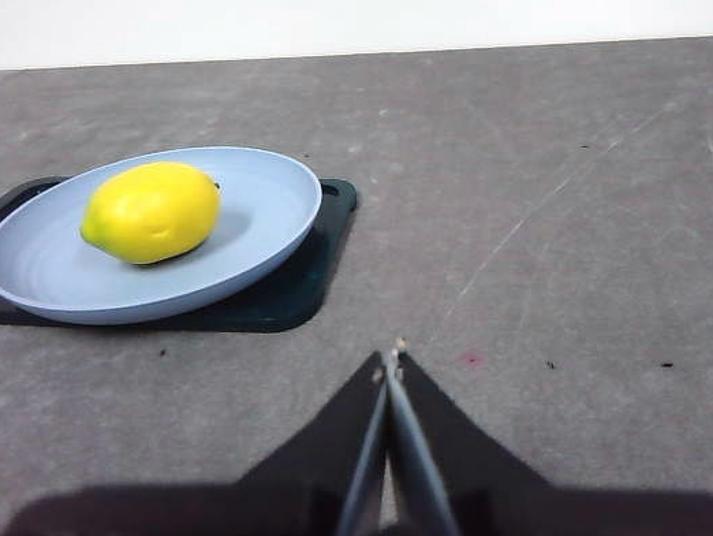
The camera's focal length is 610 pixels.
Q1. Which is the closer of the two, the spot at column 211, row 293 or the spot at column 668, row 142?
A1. the spot at column 211, row 293

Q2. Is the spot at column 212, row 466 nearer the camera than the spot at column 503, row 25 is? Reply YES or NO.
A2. YES

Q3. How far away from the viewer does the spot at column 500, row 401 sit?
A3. The camera is 27.7cm from the spot at column 500, row 401.

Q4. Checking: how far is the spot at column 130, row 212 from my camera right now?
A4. 34.4cm from the camera.

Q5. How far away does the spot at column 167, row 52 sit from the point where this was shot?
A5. 76.8cm from the camera.

